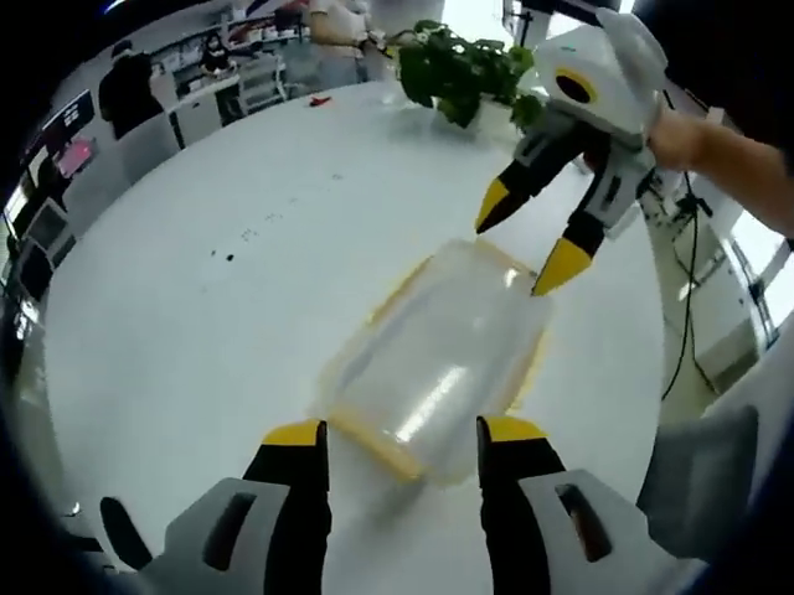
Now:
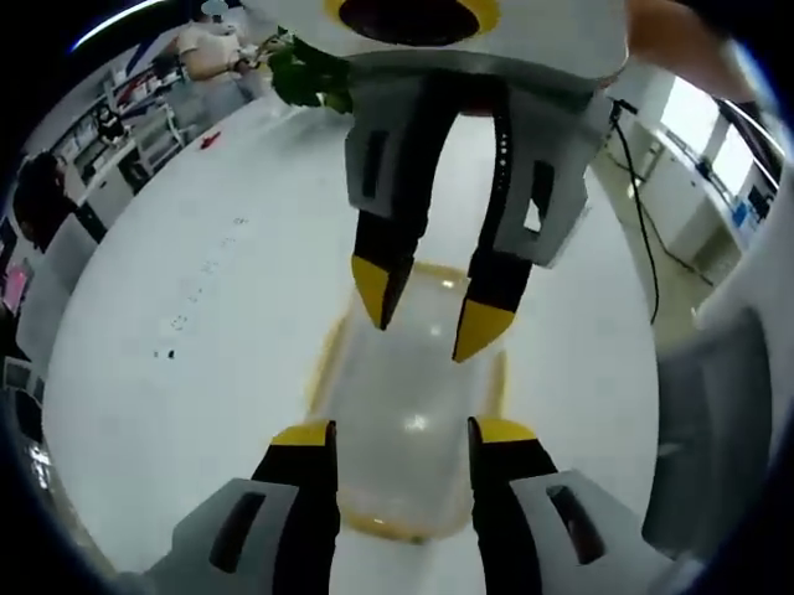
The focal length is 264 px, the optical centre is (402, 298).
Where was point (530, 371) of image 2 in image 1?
[551, 387]
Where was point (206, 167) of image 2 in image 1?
[311, 123]
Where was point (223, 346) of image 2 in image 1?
[287, 267]
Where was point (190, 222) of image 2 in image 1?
[286, 161]
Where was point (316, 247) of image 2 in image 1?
[401, 219]
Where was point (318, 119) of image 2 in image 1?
[425, 119]
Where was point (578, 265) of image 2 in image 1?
[616, 319]
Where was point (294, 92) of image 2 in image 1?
[413, 88]
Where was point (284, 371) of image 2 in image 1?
[338, 305]
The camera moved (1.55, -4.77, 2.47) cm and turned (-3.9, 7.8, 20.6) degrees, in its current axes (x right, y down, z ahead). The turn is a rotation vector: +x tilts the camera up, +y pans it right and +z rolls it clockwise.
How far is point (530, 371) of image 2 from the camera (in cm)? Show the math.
In image 1: (551, 387)
Lens distortion: too large to triangulate
Estimated depth ≈ 22.1 cm
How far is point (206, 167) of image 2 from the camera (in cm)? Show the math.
In image 1: (311, 123)
Lens distortion: too large to triangulate
Estimated depth ≈ 42.3 cm
